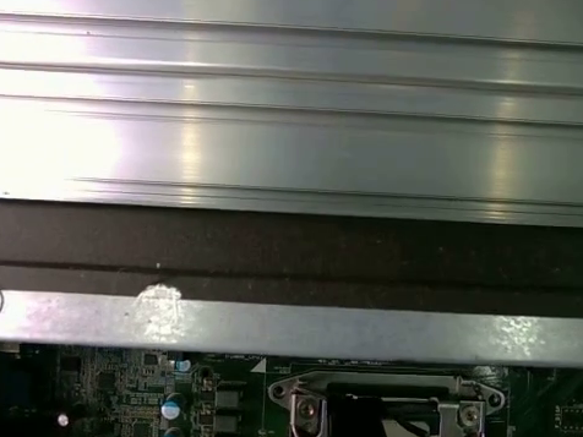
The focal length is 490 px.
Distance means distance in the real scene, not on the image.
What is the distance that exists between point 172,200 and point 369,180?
0.097m

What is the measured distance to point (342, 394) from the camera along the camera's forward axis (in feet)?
0.684

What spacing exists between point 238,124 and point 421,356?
193mm

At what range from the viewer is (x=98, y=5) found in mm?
240

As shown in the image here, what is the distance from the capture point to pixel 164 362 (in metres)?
0.213

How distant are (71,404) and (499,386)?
186 mm

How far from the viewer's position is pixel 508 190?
22.8cm

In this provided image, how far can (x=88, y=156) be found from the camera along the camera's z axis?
9.57 inches

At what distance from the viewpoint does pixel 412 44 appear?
9.17 inches

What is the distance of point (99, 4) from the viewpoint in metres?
0.240

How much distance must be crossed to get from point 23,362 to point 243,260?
19.0 cm

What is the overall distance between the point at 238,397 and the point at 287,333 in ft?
0.516

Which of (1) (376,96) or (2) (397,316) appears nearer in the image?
(2) (397,316)

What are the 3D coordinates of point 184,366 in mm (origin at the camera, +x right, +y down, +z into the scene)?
(-46, 64, 211)

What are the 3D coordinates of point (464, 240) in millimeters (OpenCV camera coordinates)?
(23, 3, 63)

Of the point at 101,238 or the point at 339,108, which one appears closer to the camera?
the point at 101,238

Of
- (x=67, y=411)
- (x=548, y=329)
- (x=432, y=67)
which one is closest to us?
(x=548, y=329)

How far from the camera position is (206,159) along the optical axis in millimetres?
241

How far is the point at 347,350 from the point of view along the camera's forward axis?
63mm

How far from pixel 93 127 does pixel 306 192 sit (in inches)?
4.32

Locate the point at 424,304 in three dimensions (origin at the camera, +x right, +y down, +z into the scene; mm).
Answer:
(17, 11, 62)

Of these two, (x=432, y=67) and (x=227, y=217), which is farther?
(x=432, y=67)

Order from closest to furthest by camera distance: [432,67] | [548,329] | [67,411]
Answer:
[548,329] → [67,411] → [432,67]
